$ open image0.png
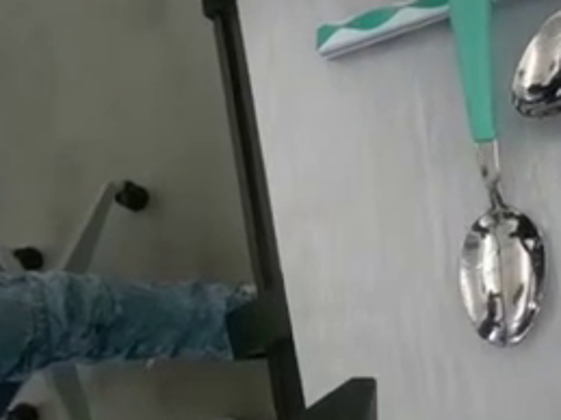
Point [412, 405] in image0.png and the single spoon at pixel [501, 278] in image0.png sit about 75 mm from each other.
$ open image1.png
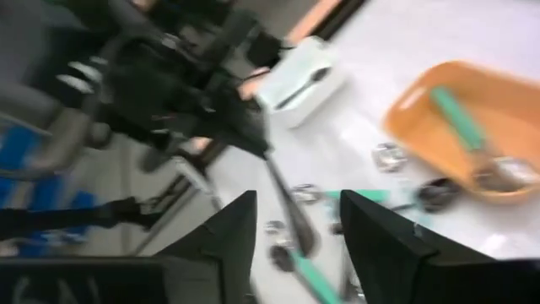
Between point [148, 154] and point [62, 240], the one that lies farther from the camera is point [62, 240].
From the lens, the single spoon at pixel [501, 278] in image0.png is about 273 mm away.
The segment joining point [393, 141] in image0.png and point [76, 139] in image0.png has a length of 1625 mm.
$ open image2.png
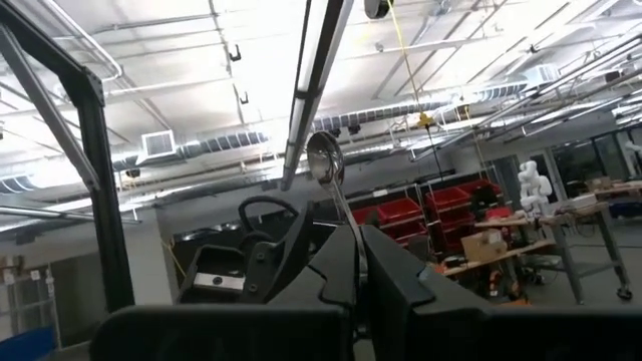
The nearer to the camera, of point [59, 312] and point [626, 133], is point [59, 312].
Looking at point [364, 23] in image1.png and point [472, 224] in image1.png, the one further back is point [364, 23] in image1.png.
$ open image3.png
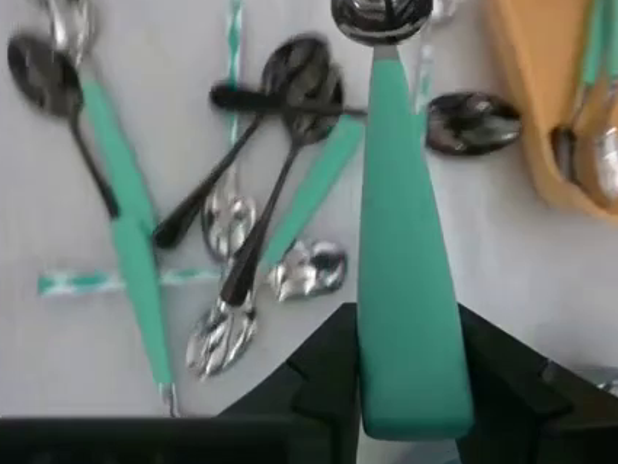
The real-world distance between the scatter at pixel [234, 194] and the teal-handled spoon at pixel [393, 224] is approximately 235 mm.
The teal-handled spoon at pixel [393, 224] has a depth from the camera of 97 mm.
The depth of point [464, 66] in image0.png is 301 mm.
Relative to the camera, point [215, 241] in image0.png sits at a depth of 1531 mm.
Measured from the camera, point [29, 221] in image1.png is 652 mm away.
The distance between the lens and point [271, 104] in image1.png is 706 mm.
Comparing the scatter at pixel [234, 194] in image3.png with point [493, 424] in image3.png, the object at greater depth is the scatter at pixel [234, 194] in image3.png.
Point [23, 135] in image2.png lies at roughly 3250 mm from the camera.
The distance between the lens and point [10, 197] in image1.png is 3179 mm.
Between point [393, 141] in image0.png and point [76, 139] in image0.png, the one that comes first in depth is point [393, 141] in image0.png.
